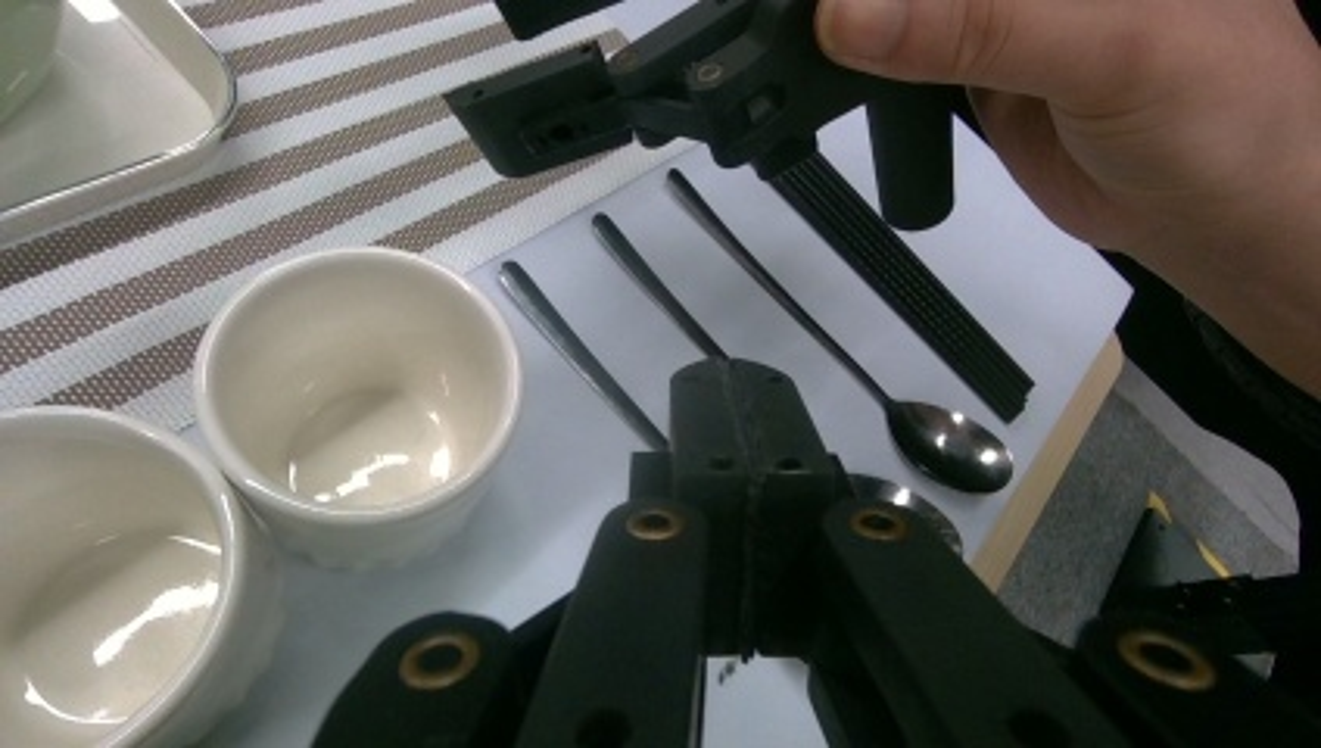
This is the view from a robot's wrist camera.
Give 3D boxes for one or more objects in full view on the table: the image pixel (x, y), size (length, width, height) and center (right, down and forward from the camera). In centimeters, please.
white ceramic cup: [362, 400], [6.2, 6.0, 6.9], [-7.2, 1.5, 16.8] cm

